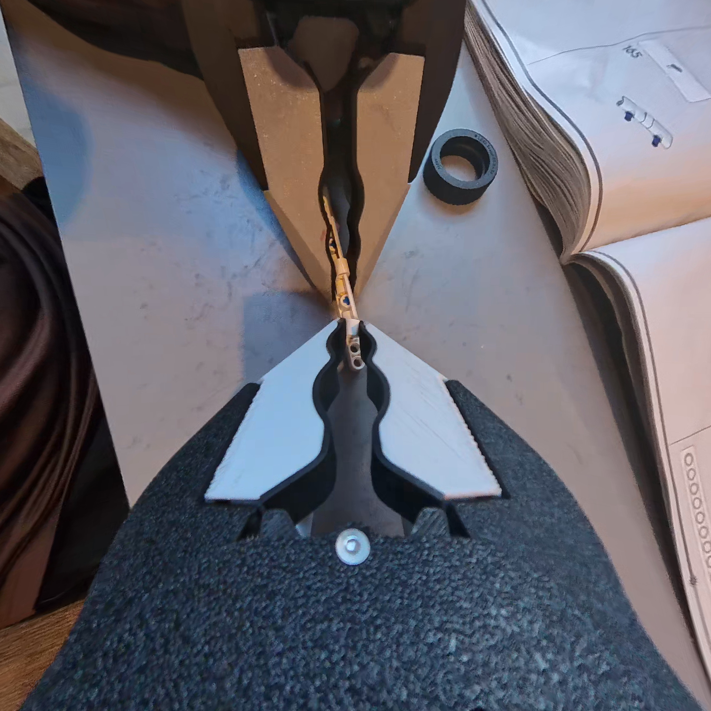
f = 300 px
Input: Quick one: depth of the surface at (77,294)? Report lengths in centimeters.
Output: About 16.0 cm
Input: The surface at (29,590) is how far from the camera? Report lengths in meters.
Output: About 0.213 m
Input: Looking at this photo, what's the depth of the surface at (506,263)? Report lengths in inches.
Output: About 7.3 in
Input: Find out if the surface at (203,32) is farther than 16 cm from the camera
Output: No
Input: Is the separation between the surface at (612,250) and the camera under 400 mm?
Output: Yes
